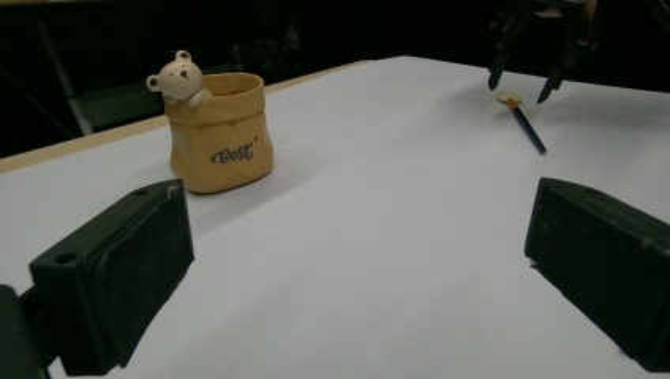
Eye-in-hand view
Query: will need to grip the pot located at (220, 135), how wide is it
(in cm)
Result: Approximately 6.9 centimetres
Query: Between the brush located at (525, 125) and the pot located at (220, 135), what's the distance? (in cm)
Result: Approximately 31.4 centimetres
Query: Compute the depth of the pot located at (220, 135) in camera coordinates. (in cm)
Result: Approximately 25.2 centimetres
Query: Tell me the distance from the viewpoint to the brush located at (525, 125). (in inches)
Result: Approximately 14.5 inches
